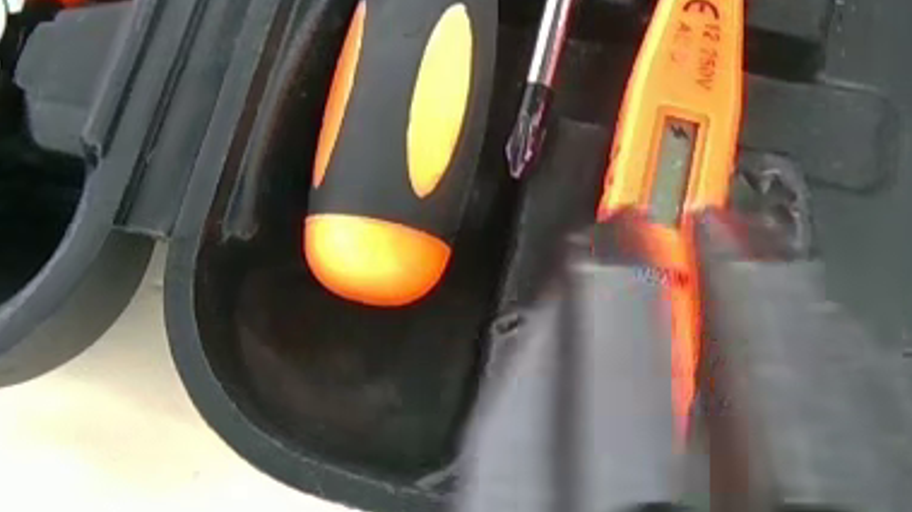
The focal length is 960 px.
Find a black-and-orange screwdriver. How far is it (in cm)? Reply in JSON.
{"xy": [682, 106], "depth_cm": 14.0}
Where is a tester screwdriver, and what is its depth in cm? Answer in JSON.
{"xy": [398, 147], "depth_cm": 13.6}
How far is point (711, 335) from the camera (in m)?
0.08
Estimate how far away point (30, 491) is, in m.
0.14
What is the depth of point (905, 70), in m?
0.17
